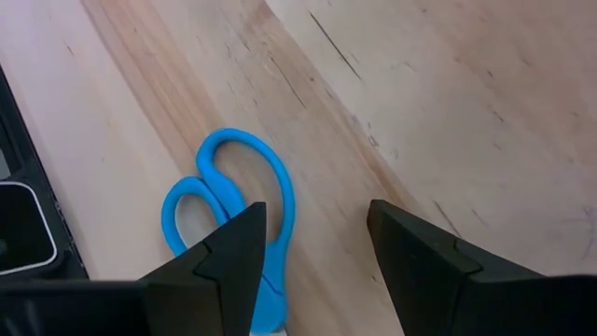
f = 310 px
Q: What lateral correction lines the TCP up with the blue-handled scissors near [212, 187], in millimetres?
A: 39mm to the left
